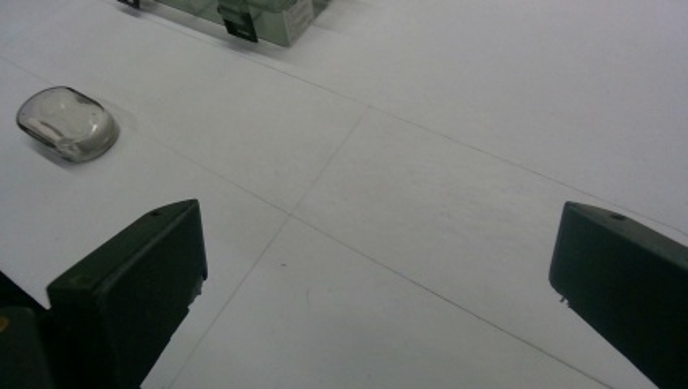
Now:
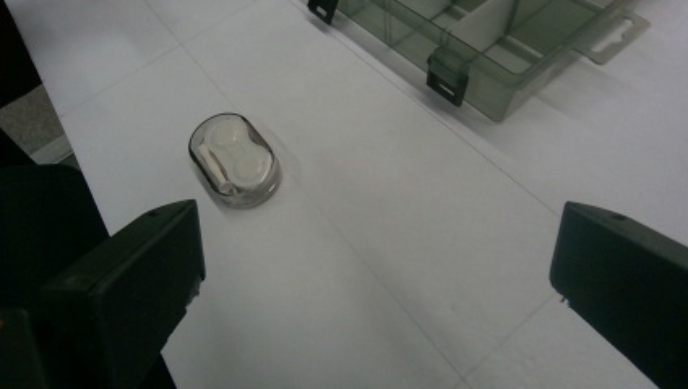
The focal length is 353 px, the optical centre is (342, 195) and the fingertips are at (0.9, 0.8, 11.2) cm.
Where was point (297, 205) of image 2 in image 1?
[138, 145]
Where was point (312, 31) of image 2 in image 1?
[125, 18]
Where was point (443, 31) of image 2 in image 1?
out of view
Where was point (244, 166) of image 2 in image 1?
[77, 122]
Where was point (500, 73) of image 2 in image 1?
[270, 3]
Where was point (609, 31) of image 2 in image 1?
out of view
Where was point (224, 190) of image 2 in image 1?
[63, 147]
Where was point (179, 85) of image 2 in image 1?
out of view
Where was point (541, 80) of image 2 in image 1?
[306, 6]
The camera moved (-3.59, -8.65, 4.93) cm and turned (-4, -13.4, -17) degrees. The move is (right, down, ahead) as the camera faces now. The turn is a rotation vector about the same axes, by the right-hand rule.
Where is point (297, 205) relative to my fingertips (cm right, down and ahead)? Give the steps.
Match in image 1: (138, 145)
Lens distortion: small
Corrected for the turn = (138, 145) rotated by (4, 13.4, 17) degrees = (258, 84)
Parallax in y = 84 - 205 = -121 px
Pixels from centre = 84 - 195 = -111 px
Depth = (focal length × move down - pixels from centre × move ahead) / parallax = (353 × (-8.65) - (-111) × 4.93) / (-121) = (-3053.45 - (-547.23)) / (-121) = -2506.22 / (-121) = 20.7 cm
Right of the camera = (x - centre x) × depth / focal length = (297 - 342) × 20.7 / 353 = -2.6 cm
Down from the camera = (y - centre y) × depth / focal length = (205 - 195) × 20.7 / 353 = 0.6 cm
From the fingertips = (right, down, depth) - fingertips = (-2.6, 0.6, 20.7) - (0.9, 0.8, 11.2) = (-3.5, -0.2, 9.5) cm
Between the fingers? no
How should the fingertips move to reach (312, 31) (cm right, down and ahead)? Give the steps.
Match in image 1: (125, 18)
Lens distortion: small
Corrected for the turn = (125, 18) rotated by (4, 13.4, 17) degrees = (278, -38)
Parallax in y = -38 - 31 = -69 px
Pixels from centre = -38 - 195 = -233 px
Depth = (focal length × move down - pixels from centre × move ahead) / parallax = (353 × (-8.65) - (-233) × 4.93) / (-69) = (-3053.45 - (-1148.69)) / (-69) = -1904.76 / (-69) = 27.6 cm
Right of the camera = (x - centre x) × depth / focal length = (312 - 342) × 27.6 / 353 = -2.3 cm
Down from the camera = (y - centre y) × depth / focal length = (31 - 195) × 27.6 / 353 = -12.8 cm
From the fingertips = (right, down, depth) - fingertips = (-2.3, -12.8, 27.6) - (0.9, 0.8, 11.2) = (-3.2, -13.6, 16.4) cm
Between the fingers? no
